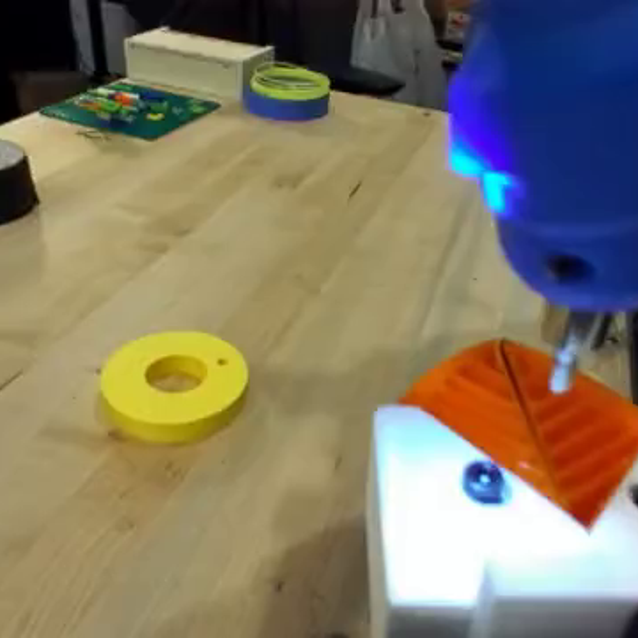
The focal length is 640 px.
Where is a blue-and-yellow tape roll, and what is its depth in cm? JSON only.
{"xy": [287, 89], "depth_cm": 87.0}
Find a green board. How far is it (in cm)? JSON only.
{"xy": [128, 107], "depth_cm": 82.7}
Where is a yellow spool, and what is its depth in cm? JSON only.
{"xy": [174, 383], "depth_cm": 41.4}
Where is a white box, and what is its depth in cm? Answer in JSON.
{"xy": [199, 64], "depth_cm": 90.6}
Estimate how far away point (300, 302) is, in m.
0.509
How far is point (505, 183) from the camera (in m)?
0.088
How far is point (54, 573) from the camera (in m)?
0.303
